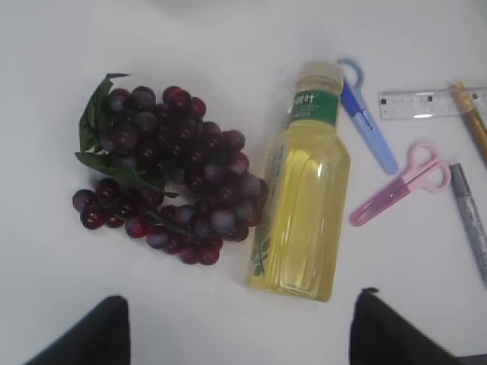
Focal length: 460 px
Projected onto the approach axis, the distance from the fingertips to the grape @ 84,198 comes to 231 millimetres.
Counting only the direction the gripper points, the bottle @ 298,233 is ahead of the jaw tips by 224 millimetres.
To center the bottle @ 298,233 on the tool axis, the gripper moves 47 millimetres right and 74 millimetres down.
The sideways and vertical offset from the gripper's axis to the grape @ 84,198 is 118 millimetres left and 48 millimetres down.
